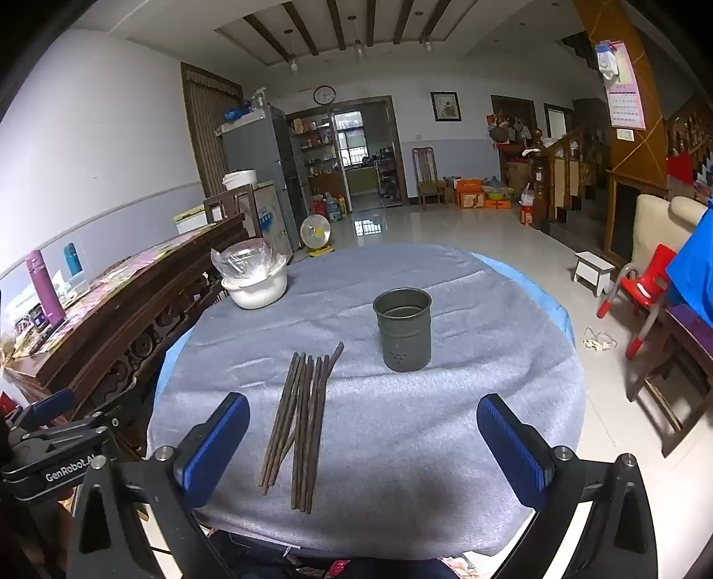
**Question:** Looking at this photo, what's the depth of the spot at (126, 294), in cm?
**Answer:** I'd say 43.0 cm.

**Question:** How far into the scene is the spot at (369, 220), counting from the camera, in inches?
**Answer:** Maybe 152.8 in.

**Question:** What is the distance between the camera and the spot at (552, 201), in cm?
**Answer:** 231.2 cm from the camera.

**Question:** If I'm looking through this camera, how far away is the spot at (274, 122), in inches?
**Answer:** 90.8 in from the camera.

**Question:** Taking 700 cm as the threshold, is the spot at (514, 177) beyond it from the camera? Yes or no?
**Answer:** No.

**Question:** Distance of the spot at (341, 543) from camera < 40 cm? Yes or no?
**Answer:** Yes.

